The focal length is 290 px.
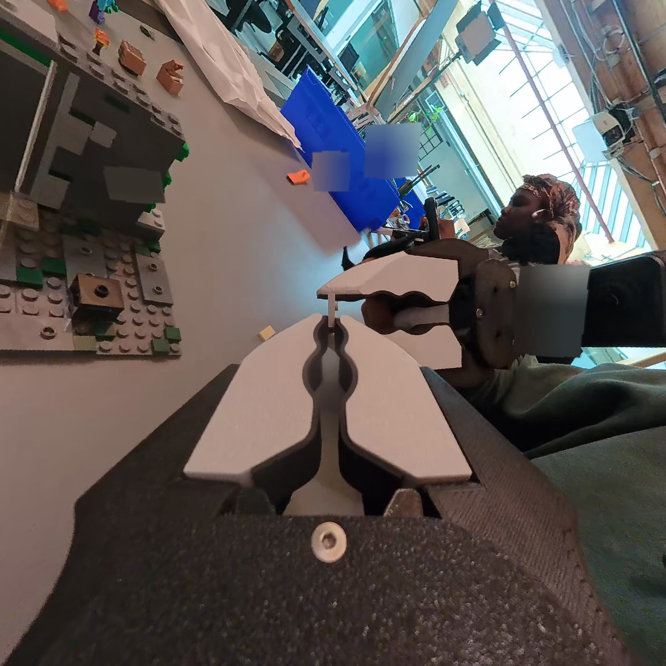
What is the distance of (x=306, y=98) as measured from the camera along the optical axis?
54.1 cm

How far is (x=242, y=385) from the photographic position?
8.6 centimetres

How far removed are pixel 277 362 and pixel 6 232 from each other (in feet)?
0.459

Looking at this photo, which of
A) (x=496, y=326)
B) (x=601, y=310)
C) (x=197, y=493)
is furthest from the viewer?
(x=496, y=326)

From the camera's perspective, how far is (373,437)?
7.1cm

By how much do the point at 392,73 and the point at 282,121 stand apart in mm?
573

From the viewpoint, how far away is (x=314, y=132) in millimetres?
566

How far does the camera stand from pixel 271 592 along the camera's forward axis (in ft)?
0.139

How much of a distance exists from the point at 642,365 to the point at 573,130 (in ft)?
9.762

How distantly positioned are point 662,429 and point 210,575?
353 millimetres

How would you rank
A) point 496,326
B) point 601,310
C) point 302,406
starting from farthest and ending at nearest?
point 496,326, point 601,310, point 302,406

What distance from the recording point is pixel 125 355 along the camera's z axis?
14.6 cm

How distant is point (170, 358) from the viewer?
166 millimetres

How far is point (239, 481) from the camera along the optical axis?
0.061 meters

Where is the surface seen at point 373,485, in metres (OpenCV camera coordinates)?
(0.010, 0.036, 0.069)

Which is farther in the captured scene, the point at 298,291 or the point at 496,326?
the point at 298,291

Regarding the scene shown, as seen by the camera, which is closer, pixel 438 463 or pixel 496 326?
pixel 438 463

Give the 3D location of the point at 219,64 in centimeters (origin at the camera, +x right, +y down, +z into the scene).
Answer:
(-15.4, -36.4, 40.9)

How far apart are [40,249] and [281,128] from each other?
0.455 m

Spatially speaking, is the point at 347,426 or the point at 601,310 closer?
the point at 347,426

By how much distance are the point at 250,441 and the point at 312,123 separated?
25.31 inches

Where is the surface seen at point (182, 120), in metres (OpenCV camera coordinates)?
(-0.152, -0.214, 0.304)

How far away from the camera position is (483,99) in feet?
16.332
